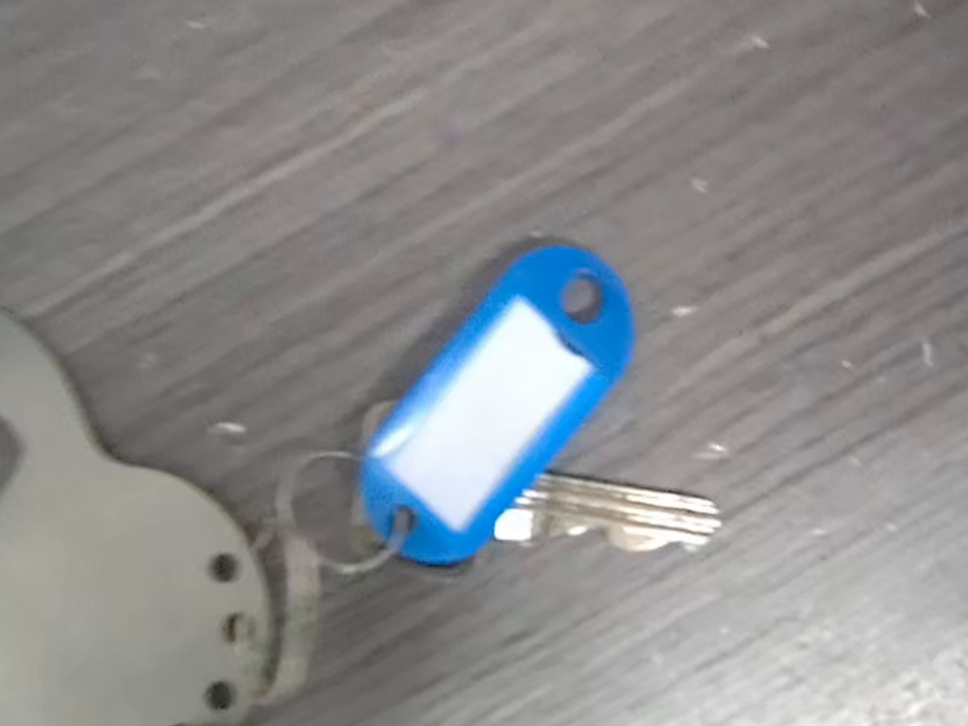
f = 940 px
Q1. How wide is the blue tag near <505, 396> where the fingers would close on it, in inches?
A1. 0.8 in.

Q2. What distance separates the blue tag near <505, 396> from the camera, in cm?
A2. 13.5 cm.

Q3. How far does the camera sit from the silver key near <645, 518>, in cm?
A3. 13.9 cm.

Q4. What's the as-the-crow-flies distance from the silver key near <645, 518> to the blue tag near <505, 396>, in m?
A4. 0.027 m.

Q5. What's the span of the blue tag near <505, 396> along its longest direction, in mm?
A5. 46 mm.

